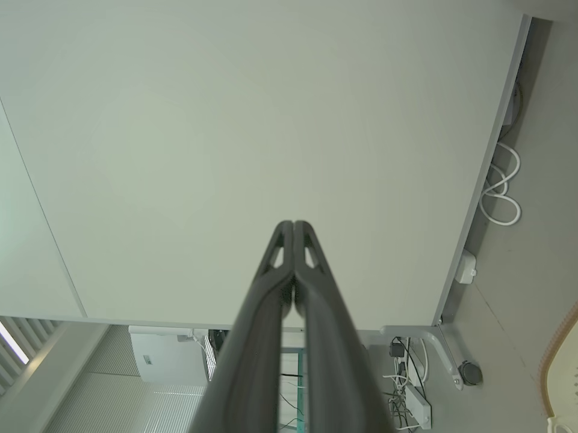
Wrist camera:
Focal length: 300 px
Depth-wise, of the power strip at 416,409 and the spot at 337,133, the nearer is the spot at 337,133.
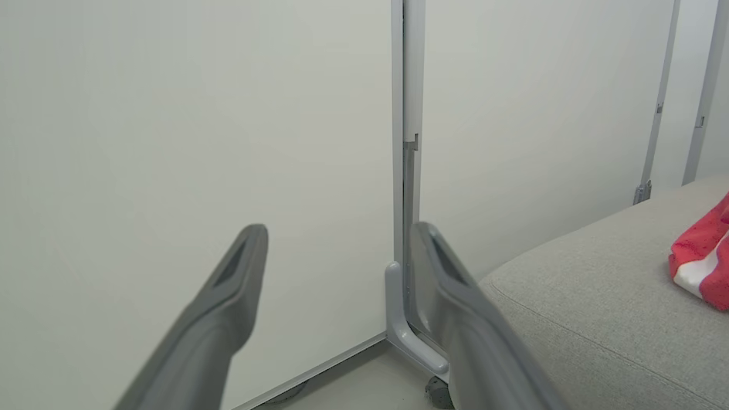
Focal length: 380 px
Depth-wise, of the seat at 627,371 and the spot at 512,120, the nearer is the seat at 627,371.
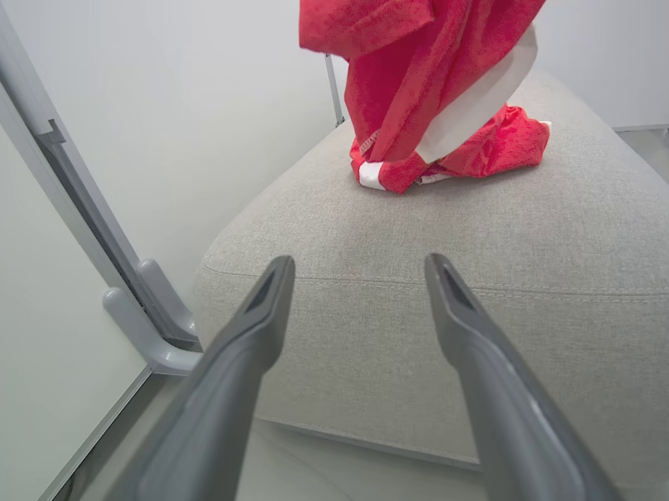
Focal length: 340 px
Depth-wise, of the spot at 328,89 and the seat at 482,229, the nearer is the seat at 482,229.
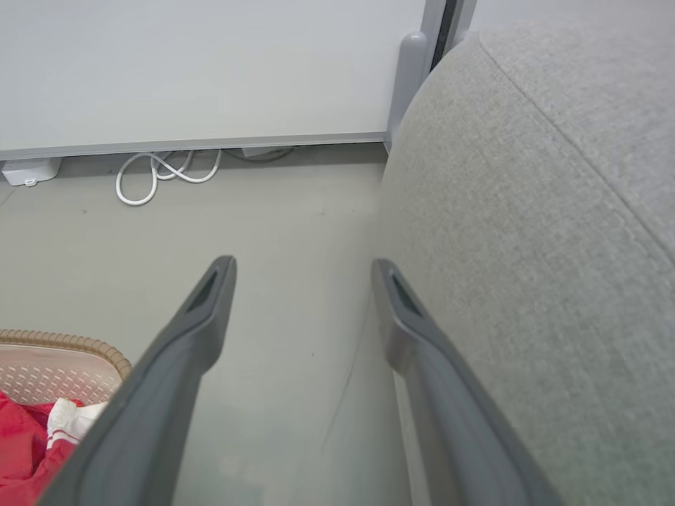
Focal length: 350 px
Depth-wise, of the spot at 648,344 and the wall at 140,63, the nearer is the spot at 648,344.
